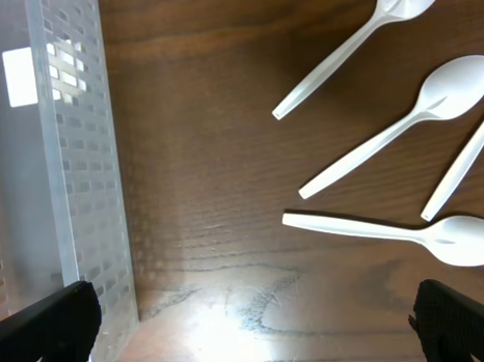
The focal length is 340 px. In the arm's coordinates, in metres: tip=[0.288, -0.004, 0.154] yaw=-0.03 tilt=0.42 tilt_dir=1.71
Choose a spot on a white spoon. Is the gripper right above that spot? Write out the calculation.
White spoon: at (464, 240)
Going straight down, the gripper lands at: (267, 227)
Gap right in the picture ~ 0.145 m
Gap up in the picture ~ -0.006 m
Picture right, in the arm's axes = (cos(yaw), sin(yaw)) = (cos(-0.03), sin(-0.03)) = (1.000, -0.030)
Picture up, in the arm's axes = (-sin(yaw), cos(yaw)) = (0.030, 1.000)
Move = gap right * picture right + gap up * picture up = 0.145 * (1.000, -0.030) + (-0.006) * (0.030, 1.000) = (0.145, -0.010) m
Goal = tip + move = (0.288, -0.004) + (0.145, -0.010) = (0.433, -0.014) m
Distance to move = sqrt(0.145**2 + (-0.010)**2) = 0.145 m
Lined up (within 0.02 m)? 0.145 >= 0.02, so no
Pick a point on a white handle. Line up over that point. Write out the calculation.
White handle: at (468, 154)
Going straight down, the gripper lands at: (267, 227)
Gap right in the picture ~ 0.146 m
Gap up in the picture ~ 0.057 m
Picture right, in the arm's axes = (cos(yaw), sin(yaw)) = (cos(-0.03), sin(-0.03)) = (1.000, -0.030)
Picture up, in the arm's axes = (-sin(yaw), cos(yaw)) = (0.030, 1.000)
Move = gap right * picture right + gap up * picture up = 0.146 * (1.000, -0.030) + 0.057 * (0.030, 1.000) = (0.148, 0.053) m
Goal = tip + move = (0.288, -0.004) + (0.148, 0.053) = (0.436, 0.049) m
Distance to move = sqrt(0.148**2 + 0.053**2) = 0.157 m
Lined up already (within 0.02 m)? 0.157 >= 0.02, so no
